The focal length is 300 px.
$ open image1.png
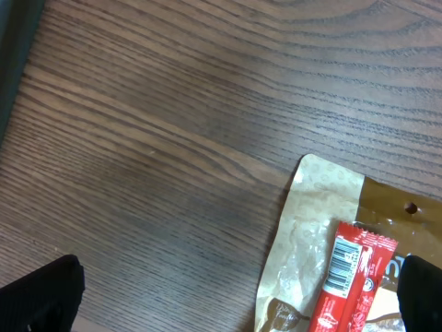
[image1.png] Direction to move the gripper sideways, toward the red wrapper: right.
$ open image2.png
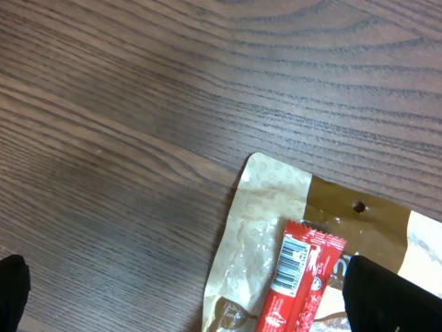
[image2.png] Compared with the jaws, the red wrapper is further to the right in the image.
